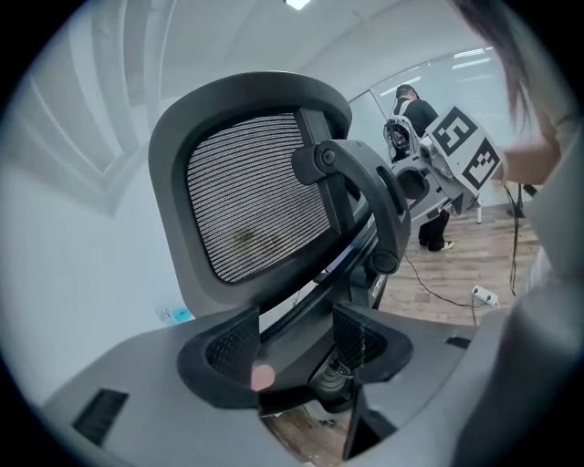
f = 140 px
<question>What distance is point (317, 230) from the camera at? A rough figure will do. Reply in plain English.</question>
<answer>The distance between the lens and point (317, 230) is 5 inches.</answer>
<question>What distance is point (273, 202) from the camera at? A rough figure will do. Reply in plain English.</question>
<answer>The distance between the lens and point (273, 202) is 4 inches.</answer>
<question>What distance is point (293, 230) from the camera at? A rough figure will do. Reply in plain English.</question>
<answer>The distance between the lens and point (293, 230) is 5 inches.</answer>
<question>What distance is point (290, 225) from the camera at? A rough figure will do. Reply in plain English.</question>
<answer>The distance between the lens and point (290, 225) is 5 inches.</answer>
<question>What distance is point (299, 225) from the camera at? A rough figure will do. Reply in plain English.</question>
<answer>The distance between the lens and point (299, 225) is 5 inches.</answer>
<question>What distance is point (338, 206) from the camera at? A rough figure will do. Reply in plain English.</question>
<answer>The distance between the lens and point (338, 206) is 5 inches.</answer>
